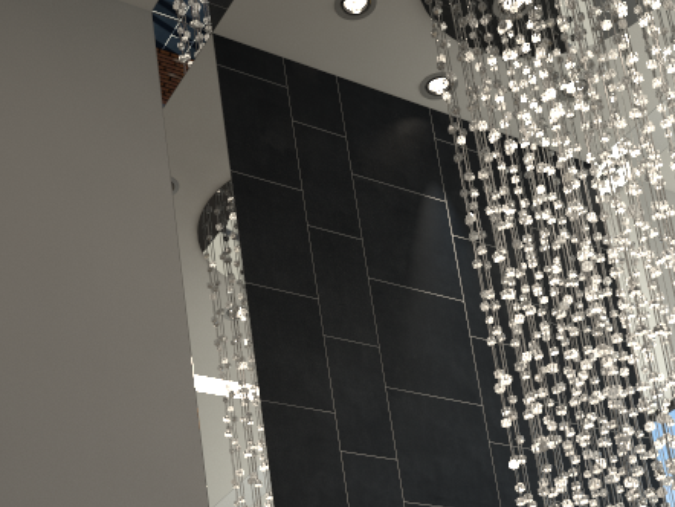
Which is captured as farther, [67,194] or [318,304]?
[318,304]

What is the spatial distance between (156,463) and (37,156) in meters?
1.33

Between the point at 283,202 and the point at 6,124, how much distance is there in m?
1.25

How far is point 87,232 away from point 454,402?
1.80 m

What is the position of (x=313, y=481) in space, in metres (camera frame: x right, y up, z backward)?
(-0.10, -0.91, -5.49)

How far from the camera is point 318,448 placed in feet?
18.4

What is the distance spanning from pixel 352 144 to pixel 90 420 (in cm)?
222

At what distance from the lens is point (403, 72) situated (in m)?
6.96

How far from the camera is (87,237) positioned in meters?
5.56

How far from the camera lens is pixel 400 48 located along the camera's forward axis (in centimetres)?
682

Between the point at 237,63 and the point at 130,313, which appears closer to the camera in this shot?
the point at 130,313

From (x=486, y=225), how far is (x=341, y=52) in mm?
1061

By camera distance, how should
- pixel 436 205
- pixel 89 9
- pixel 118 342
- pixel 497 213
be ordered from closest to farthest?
pixel 118 342 → pixel 497 213 → pixel 89 9 → pixel 436 205

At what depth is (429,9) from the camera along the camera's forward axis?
635 centimetres

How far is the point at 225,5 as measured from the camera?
6.47m

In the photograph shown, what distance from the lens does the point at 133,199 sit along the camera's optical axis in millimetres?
5796

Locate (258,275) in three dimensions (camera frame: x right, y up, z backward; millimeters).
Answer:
(-339, -101, -5943)

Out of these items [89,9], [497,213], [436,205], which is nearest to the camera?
[497,213]

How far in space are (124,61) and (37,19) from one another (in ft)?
1.25

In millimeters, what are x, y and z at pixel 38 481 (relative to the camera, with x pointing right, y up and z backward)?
(-1088, -801, -4814)

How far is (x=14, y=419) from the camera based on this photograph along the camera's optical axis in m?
4.91

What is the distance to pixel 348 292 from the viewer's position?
6185 millimetres

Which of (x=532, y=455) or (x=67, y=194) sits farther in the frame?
(x=532, y=455)
